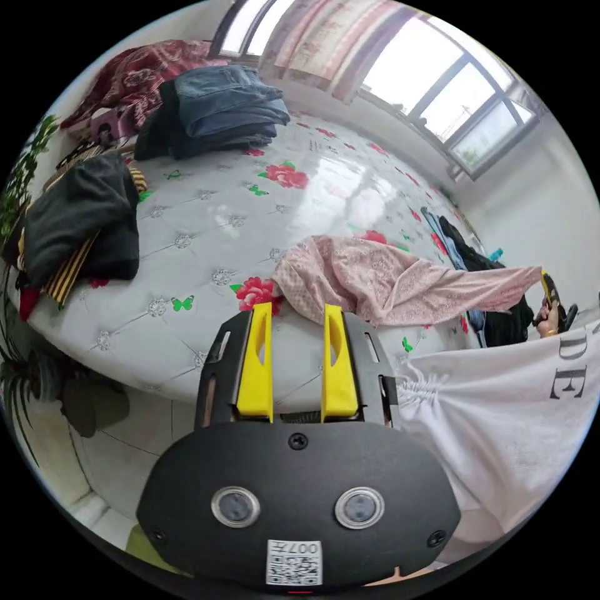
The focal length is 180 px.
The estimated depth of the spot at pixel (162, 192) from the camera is 11.2 inches.
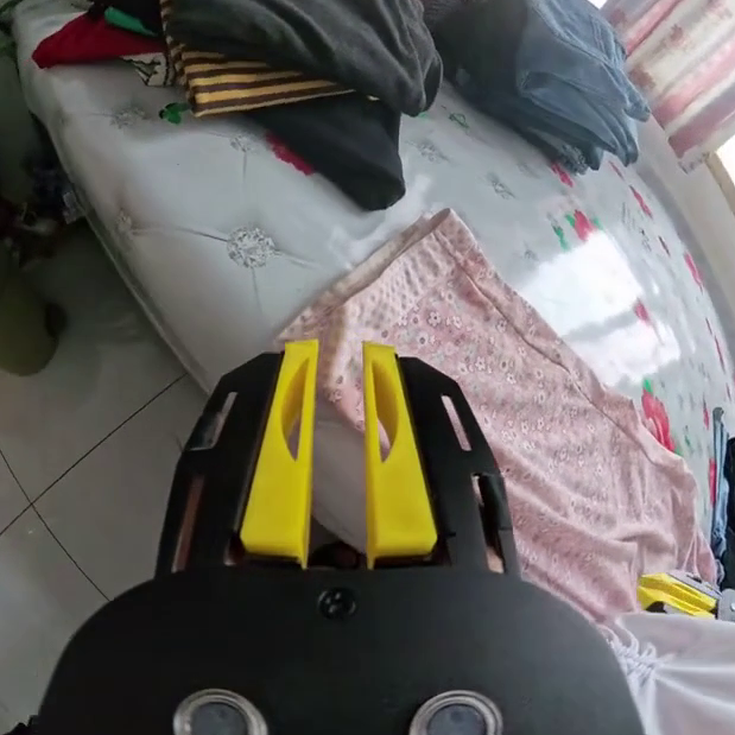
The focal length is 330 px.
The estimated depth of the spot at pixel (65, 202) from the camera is 23.4 inches.
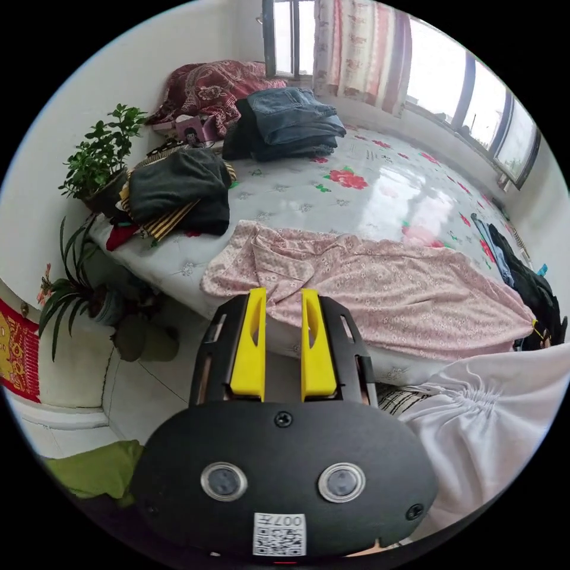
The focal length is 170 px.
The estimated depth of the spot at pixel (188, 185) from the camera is 12.7 inches.
